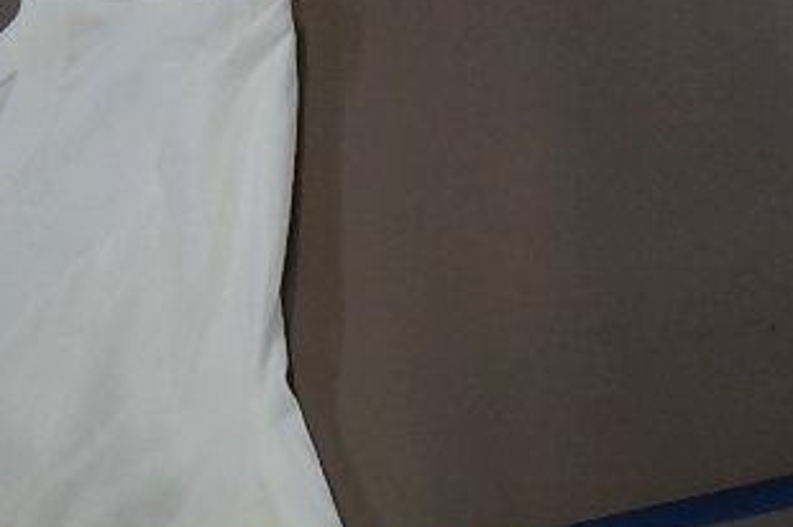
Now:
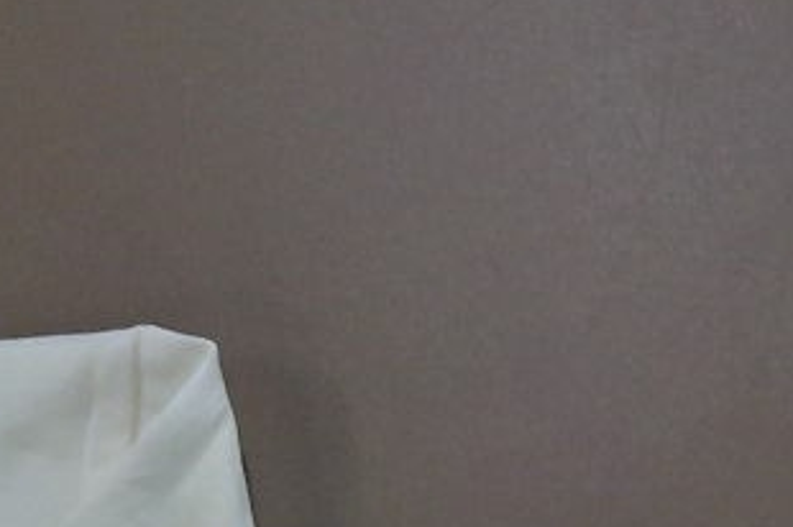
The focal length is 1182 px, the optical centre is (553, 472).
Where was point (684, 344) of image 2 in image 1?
[615, 261]
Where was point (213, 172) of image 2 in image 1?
[358, 125]
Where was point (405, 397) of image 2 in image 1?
[446, 284]
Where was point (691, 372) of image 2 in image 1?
[616, 281]
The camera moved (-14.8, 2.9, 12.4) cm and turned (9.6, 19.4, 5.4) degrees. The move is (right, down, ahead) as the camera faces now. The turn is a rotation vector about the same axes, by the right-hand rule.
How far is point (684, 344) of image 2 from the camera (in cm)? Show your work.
Match in image 1: (615, 261)
Lens distortion: small
Without the rotation = (615, 261) rotated by (-9.6, -19.4, -5.4) degrees = (196, 473)
Disparity in x = 196 - 684 = -488 px
Pixels from centre = 196 - 553 = -357 px
Depth = (focal length · move right - pixels from centre · move ahead) / disparity = (1182 · (-14.8) - (-357) · 12.4) / (-488) = (-17493.6 - (-4426.8)) / (-488) = -13066.8 / (-488) = 26.8 cm
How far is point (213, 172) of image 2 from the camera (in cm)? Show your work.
Match in image 1: (358, 125)
Lens distortion: small
Without the rotation = (358, 125) rotated by (-9.6, -19.4, -5.4) degrees = (-107, 345)
Disparity in x = -107 - 213 = -320 px
Pixels from centre = -107 - 553 = -660 px
Depth = (focal length · move right - pixels from centre · move ahead) / disparity = (1182 · (-14.8) - (-660) · 12.4) / (-320) = (-17493.6 - (-8184)) / (-320) = -9309.6 / (-320) = 29.1 cm
